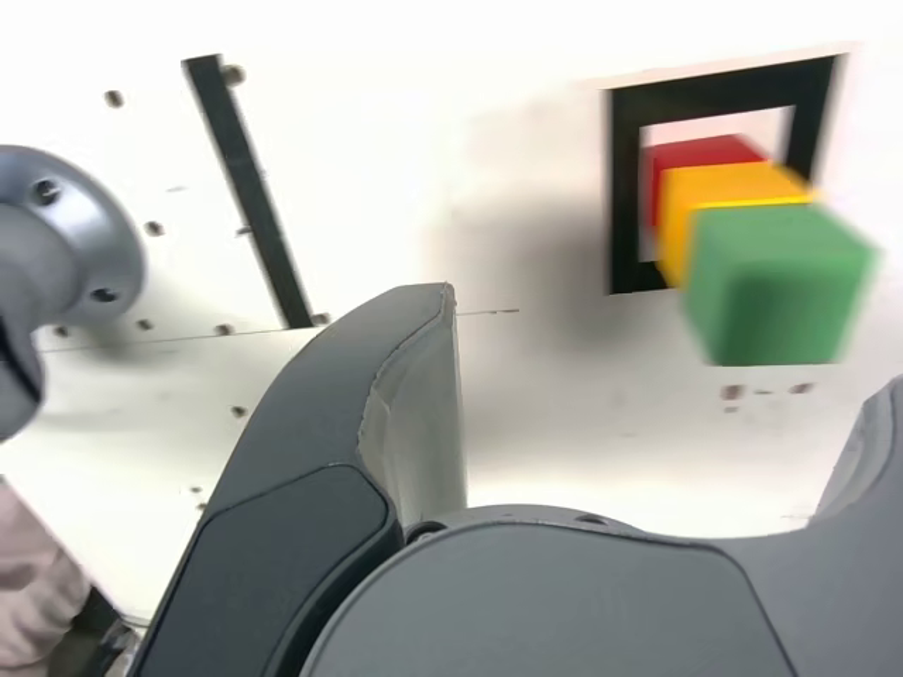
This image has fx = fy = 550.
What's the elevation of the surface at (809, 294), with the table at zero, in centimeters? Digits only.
11.8
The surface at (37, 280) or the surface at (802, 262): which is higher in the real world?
surface at (802, 262)
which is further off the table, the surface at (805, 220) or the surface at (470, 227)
surface at (805, 220)
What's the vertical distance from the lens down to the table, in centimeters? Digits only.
27.0
